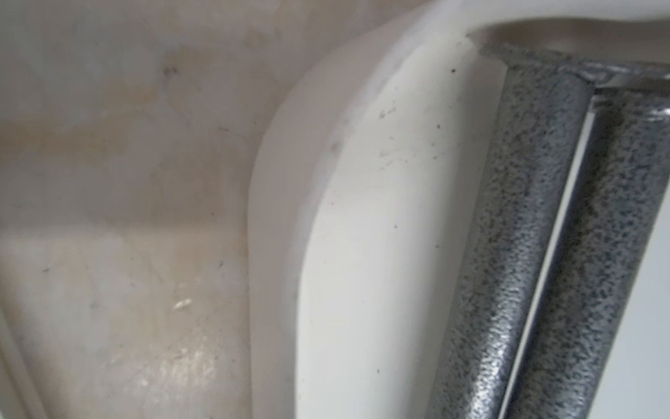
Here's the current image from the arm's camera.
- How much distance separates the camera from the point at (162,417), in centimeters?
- Around 14.8 centimeters.
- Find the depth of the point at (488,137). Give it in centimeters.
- Close to 15.9 centimeters.
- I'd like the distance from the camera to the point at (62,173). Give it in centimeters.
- Roughly 11.7 centimeters from the viewpoint.
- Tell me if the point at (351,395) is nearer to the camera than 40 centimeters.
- yes
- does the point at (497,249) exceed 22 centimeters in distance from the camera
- no
